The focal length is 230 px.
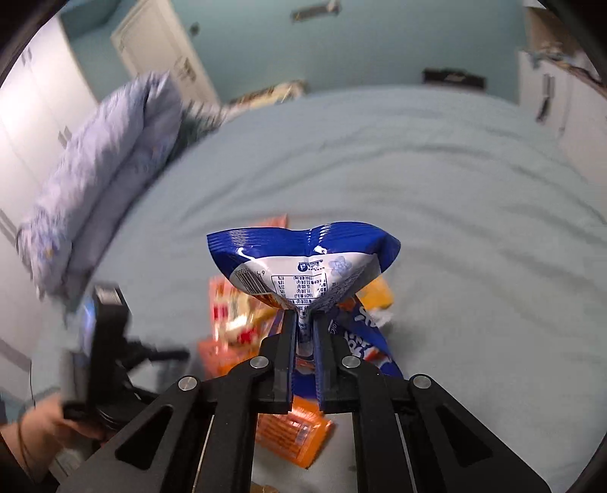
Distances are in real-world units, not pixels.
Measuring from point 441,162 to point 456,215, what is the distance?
139 millimetres

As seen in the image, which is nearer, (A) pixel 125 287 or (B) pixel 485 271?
(B) pixel 485 271

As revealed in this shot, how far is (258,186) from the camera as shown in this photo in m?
0.439

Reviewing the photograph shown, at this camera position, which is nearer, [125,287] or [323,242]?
[323,242]

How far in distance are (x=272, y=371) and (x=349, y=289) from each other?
6.2 centimetres

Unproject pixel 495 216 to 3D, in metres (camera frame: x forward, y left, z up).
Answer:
(0.238, -0.271, 0.050)

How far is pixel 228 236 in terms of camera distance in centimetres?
13.1

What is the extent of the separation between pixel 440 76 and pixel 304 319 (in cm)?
164.6

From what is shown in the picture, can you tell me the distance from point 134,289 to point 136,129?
480 millimetres

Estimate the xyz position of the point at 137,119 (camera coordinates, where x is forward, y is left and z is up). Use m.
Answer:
(0.482, 0.469, 0.389)

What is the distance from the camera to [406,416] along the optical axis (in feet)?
0.198

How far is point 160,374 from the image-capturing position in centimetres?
23.9

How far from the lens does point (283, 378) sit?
0.249 feet

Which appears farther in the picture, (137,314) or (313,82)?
(313,82)

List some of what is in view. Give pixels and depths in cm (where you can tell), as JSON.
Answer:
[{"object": "blue-and-white snack bag", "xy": [304, 261], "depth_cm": 12.1}, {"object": "folded lilac quilt", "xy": [98, 170]}]

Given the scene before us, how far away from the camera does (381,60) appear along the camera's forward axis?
1071 mm

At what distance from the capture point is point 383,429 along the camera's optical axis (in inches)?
1.87

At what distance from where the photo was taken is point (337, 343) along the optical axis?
0.092 meters
